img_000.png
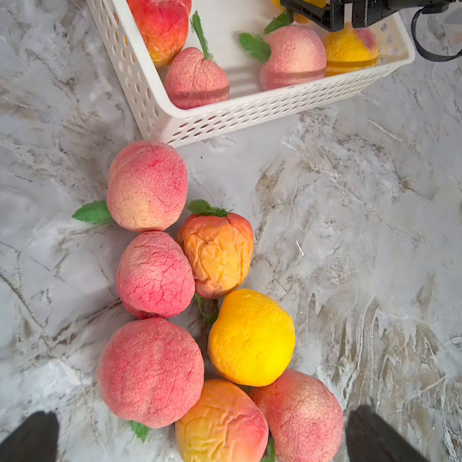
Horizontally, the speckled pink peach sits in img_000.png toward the left.
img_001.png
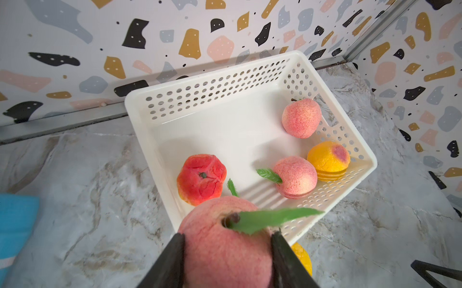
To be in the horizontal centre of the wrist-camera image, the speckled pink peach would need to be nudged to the left.
